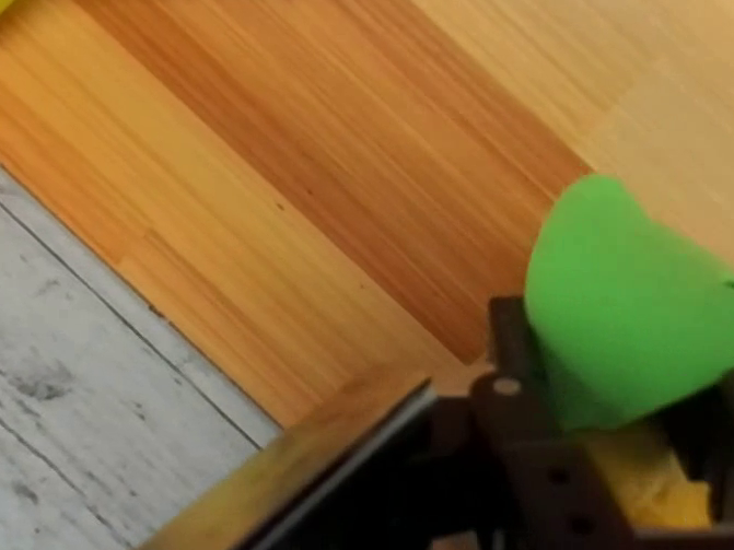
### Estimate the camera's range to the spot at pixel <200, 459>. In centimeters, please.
20.1 centimeters

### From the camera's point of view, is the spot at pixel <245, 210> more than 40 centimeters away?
no

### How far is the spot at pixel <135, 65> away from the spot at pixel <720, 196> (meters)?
0.160 meters

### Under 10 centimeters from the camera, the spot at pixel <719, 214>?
no

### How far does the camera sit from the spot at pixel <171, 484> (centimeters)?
18.9 centimeters

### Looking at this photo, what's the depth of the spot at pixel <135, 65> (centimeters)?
22.7 centimeters

